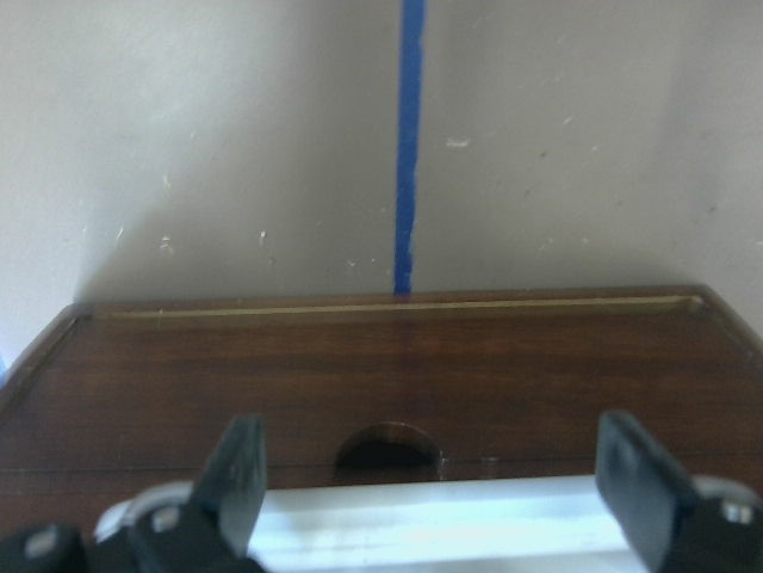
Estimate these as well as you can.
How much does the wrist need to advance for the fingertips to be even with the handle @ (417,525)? Approximately 1.5 in
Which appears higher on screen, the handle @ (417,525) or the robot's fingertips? The robot's fingertips
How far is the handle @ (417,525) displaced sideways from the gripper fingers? Left: 0.1 in
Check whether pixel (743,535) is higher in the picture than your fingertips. No
